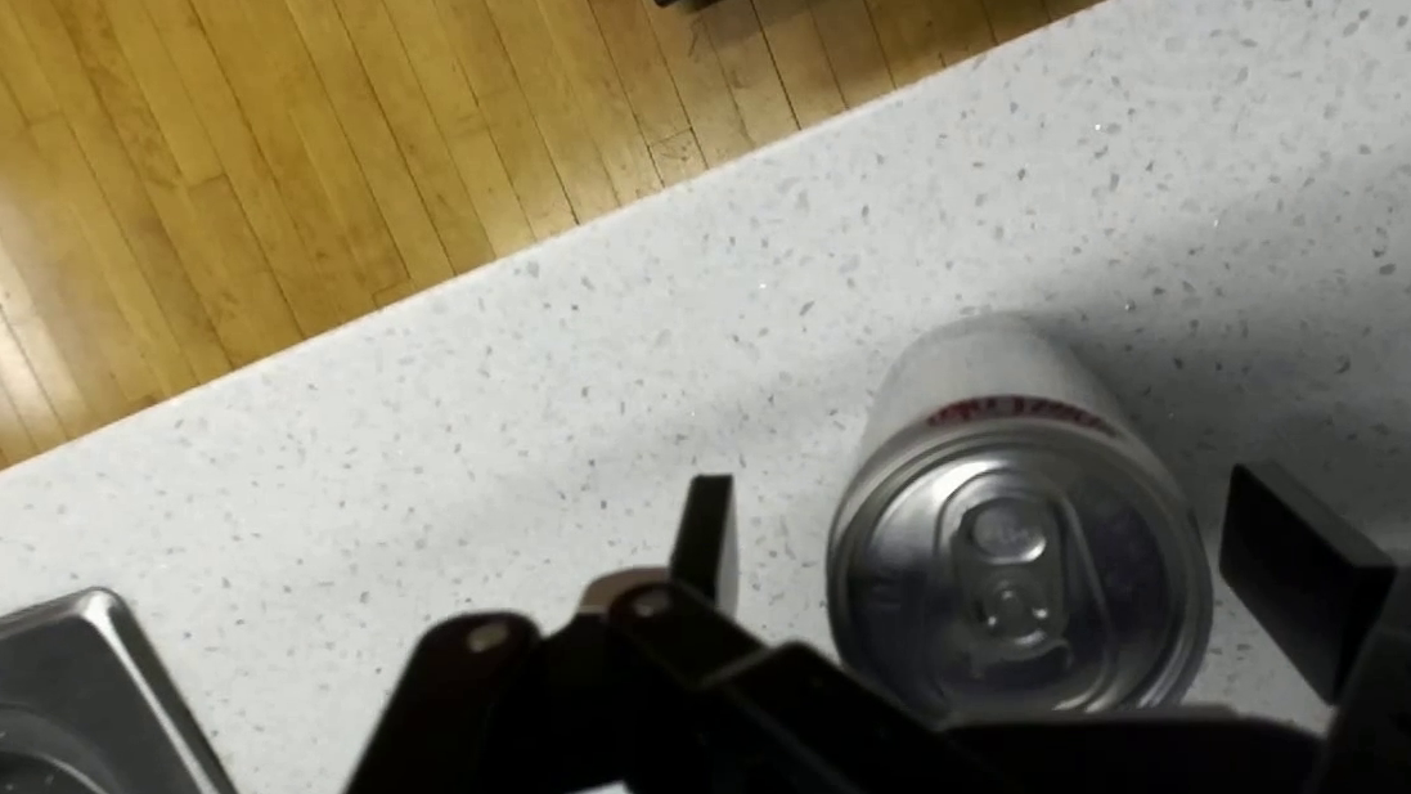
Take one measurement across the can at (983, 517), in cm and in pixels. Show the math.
Actual size: about 5.1 cm
Opposite edges: (831, 527), (1188, 505)
Apparent size = sqrt((1188 - 831)^2 + (527 - 505)^2) = 358 px
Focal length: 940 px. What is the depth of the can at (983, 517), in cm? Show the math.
Depth = focal length * actual size / apparent size = 940 * 5.1 / 358 = 13.4 cm
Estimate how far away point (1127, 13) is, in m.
0.209
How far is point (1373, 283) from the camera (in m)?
0.216
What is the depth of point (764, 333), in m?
0.235
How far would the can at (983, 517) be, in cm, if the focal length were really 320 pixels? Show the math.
Depth = focal length * actual size / apparent size = 320 * 5.1 / 358 = 4.6 cm
